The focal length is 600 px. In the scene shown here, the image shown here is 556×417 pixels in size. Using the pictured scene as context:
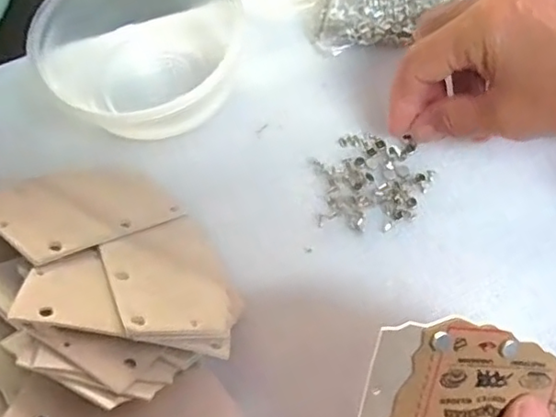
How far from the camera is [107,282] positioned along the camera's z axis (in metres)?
0.270

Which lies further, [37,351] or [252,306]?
[252,306]

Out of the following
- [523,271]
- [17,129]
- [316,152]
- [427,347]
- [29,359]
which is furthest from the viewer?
[17,129]

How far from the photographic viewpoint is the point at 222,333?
10.39 inches

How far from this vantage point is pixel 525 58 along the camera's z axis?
0.798ft

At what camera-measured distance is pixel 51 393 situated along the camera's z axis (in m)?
0.249

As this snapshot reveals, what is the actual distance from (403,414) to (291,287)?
0.115m

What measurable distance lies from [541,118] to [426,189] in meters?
0.079

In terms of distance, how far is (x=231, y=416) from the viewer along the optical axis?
27.1cm

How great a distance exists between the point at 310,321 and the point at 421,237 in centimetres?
7.3

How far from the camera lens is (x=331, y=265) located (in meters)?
0.308

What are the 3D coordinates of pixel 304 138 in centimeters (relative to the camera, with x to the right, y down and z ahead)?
(1.6, -4.1, 34.7)

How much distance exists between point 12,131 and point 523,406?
317mm

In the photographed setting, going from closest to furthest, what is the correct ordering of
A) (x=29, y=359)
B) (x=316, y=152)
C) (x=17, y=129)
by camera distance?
(x=29, y=359)
(x=316, y=152)
(x=17, y=129)

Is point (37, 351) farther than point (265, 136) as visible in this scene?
No

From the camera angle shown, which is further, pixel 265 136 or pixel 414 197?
pixel 265 136

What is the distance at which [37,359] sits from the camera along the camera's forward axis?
24.0 centimetres

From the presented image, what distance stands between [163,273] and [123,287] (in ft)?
0.067

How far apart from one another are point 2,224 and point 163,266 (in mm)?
70

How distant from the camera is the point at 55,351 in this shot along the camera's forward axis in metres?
0.243

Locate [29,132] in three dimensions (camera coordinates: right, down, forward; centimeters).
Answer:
(-14.2, -4.4, 37.3)

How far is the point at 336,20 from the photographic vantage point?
1.208ft

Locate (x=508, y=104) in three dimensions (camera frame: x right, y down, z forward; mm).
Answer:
(104, -47, 258)
